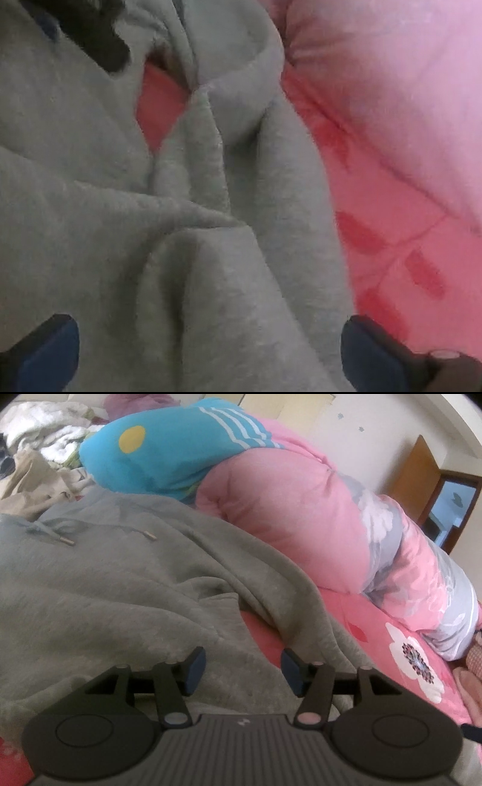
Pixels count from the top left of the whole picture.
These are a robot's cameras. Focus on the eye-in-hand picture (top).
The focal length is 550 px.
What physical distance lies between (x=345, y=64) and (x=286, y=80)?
0.064 m

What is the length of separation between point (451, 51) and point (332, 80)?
108 mm

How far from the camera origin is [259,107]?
0.354 metres

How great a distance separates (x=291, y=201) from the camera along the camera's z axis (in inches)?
12.57

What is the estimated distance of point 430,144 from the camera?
0.446 meters

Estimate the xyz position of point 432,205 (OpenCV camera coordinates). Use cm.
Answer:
(16.7, 0.7, 46.5)

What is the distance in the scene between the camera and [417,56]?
443 millimetres

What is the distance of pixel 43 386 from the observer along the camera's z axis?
0.332 ft

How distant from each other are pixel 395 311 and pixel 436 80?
0.658 feet

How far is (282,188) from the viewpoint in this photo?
12.80 inches

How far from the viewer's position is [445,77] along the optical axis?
1.437 ft

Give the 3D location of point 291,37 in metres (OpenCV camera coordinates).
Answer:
(0.047, -0.145, 0.494)

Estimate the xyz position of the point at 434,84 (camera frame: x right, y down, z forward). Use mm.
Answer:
(163, -94, 440)

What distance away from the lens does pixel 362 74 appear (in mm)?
456

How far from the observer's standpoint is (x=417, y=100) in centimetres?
44.3
